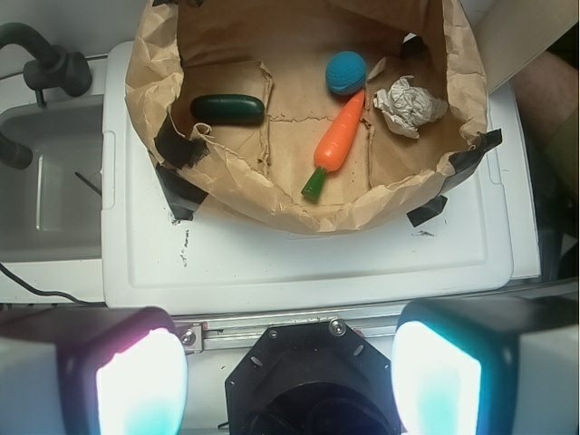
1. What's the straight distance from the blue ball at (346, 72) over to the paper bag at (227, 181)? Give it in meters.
0.167m
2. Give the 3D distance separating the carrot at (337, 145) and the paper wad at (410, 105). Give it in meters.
0.070m
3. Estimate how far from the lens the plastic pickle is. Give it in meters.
0.278m
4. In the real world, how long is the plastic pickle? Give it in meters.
0.073m
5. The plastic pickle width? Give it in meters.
0.027m
